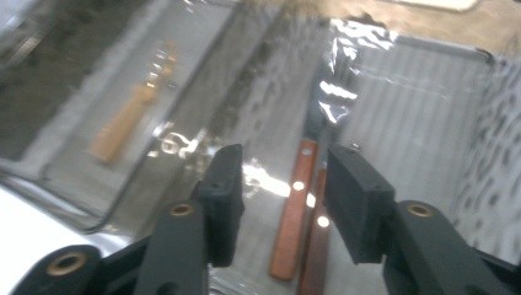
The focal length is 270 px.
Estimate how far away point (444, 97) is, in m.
0.211
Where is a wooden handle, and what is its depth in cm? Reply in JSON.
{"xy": [284, 258], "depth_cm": 17.2}
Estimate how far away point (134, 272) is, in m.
0.063
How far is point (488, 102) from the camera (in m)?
0.193
